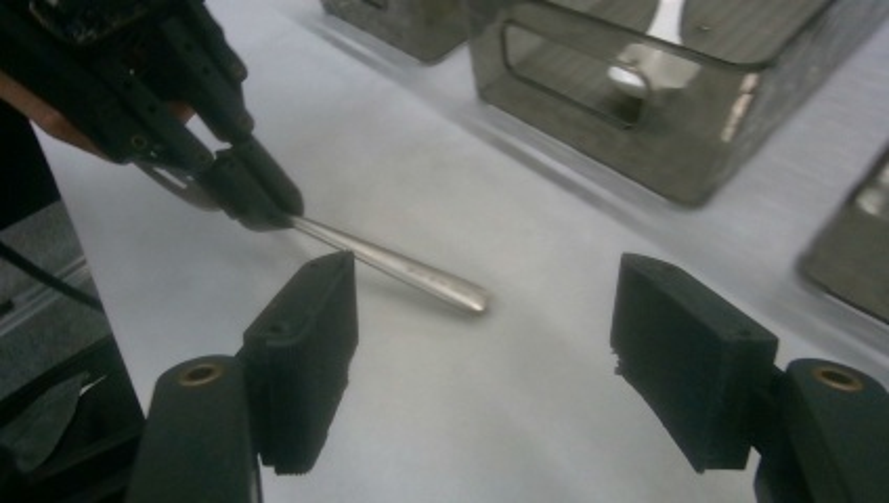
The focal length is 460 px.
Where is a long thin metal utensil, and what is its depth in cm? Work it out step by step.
Pixel: (449, 288)
Opposite edges: (292, 221), (487, 304)
Apparent size = √((487 − 292)² + (304 − 221)²) = 212 px
Physical size ≈ 10.0 cm
Depth = focal length × physical size / apparent size = 460 × 10.0 / 212 = 21.7 cm
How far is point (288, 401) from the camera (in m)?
0.07
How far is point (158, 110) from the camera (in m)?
0.17
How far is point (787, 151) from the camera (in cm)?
22.2
